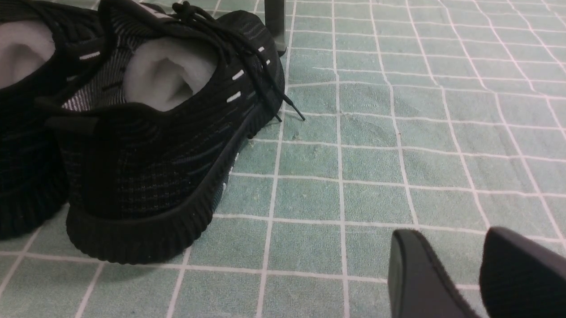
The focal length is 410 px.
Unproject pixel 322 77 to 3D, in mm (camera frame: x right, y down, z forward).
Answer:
(40, -81, 403)

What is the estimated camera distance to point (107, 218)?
22.4 cm

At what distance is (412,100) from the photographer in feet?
1.22

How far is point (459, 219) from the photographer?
0.881ft

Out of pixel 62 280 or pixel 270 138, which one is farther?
pixel 270 138

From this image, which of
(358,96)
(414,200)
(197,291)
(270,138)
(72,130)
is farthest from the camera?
(358,96)

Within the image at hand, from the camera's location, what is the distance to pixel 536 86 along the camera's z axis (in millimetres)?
387

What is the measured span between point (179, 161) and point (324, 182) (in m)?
0.11

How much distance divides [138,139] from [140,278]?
3.37 inches

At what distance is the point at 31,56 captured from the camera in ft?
0.90

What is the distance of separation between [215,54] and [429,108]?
202 mm

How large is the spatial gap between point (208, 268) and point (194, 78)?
0.12 metres

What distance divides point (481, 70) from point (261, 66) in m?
0.24

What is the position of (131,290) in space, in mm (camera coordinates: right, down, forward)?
(-88, 76, 236)

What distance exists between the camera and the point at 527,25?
1.581 feet

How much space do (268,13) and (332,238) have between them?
0.26 m

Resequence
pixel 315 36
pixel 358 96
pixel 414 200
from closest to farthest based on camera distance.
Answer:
pixel 414 200 → pixel 358 96 → pixel 315 36

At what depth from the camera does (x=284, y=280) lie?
23.8cm

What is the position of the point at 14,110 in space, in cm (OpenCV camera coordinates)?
(-15.4, -2.8, 23.7)

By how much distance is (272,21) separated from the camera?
1.389ft

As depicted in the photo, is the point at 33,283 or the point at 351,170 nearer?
the point at 33,283

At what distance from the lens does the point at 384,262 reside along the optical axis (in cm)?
24.5

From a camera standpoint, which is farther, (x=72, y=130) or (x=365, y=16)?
(x=365, y=16)
